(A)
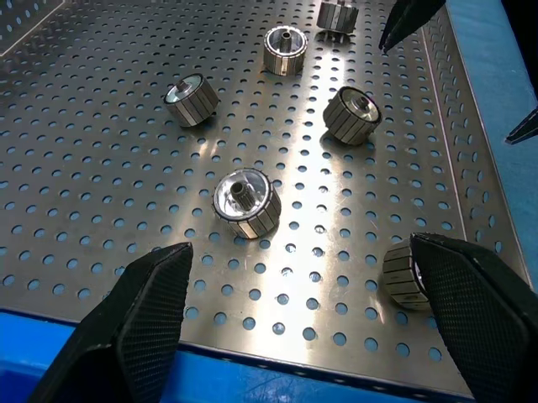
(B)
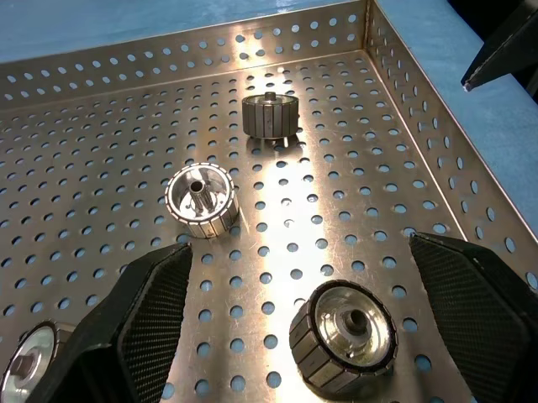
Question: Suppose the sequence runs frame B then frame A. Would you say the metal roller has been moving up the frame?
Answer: No.

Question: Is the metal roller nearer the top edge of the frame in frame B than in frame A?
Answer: Yes.

